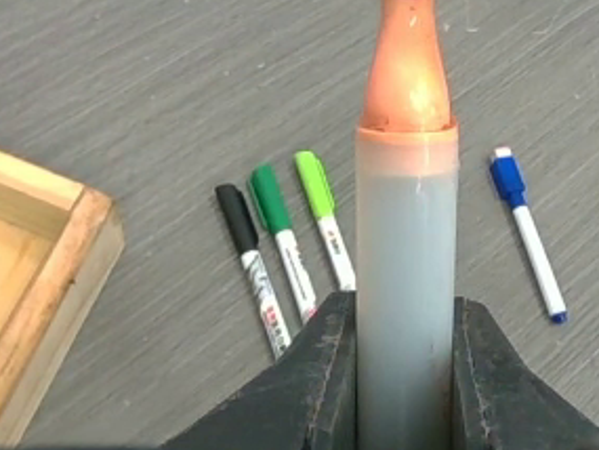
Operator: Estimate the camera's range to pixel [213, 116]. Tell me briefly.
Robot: The range from the camera to pixel [213, 116] is 484 mm.
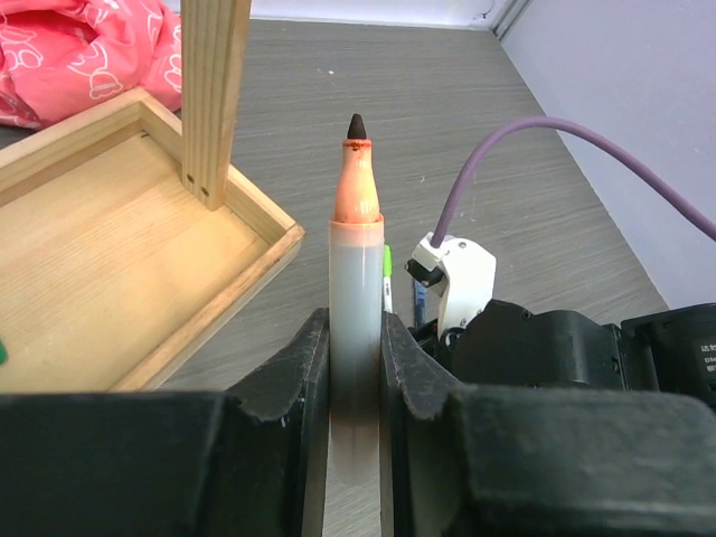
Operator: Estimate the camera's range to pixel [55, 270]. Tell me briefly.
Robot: The range from the camera to pixel [55, 270] is 391 mm.
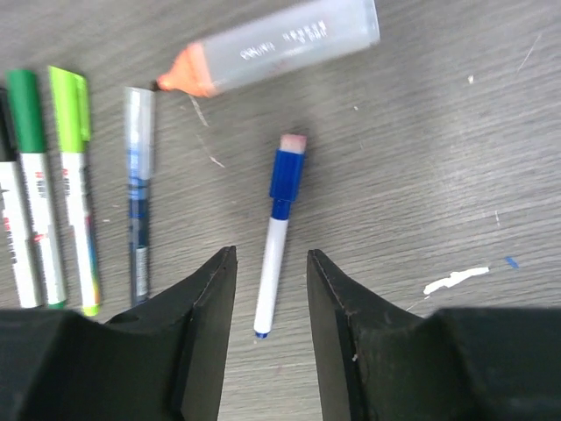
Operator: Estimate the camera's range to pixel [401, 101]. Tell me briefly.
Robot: The range from the camera to pixel [401, 101] is 150 mm.
